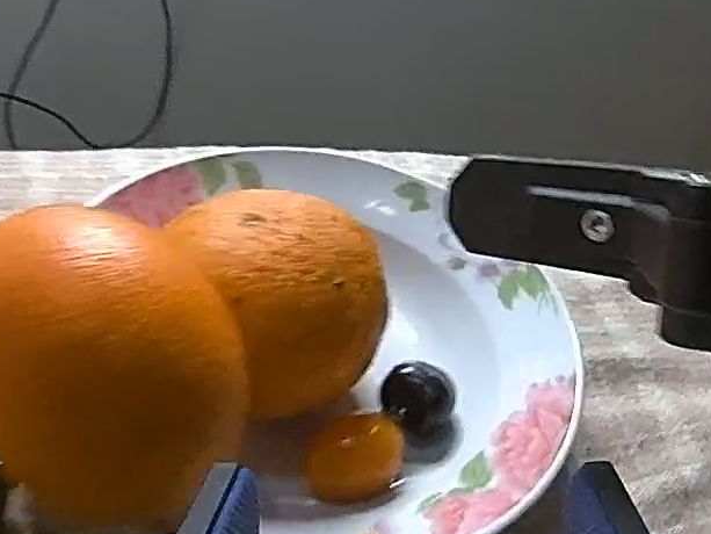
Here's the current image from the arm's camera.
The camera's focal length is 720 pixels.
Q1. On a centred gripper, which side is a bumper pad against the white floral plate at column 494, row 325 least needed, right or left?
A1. left

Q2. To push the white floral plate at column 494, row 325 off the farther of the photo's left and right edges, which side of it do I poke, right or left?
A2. right

